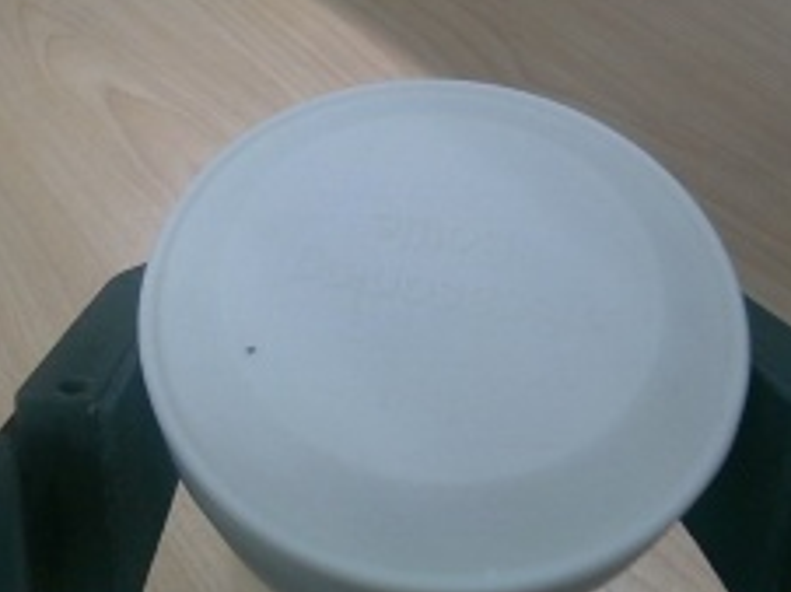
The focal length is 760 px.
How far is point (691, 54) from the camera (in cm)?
44.3
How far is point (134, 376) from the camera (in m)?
0.080
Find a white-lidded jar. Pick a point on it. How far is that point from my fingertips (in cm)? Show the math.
Where the fingertips would meet: pixel (402, 302), depth ≈ 11.2 cm
White-lidded jar: pixel (449, 348), depth ≈ 7.7 cm
Forward = object depth - fingertip depth = 7.7 - 11.2 = -3.5 cm
Right of the fingertips ≈ 0.2 cm
Down from the fingertips ≈ 0.3 cm
Straight-line distance = √(forward² + right² + down²) = √((-3.5)² + 0.2² + 0.3²) = 3.5 cm
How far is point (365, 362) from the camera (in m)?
0.076
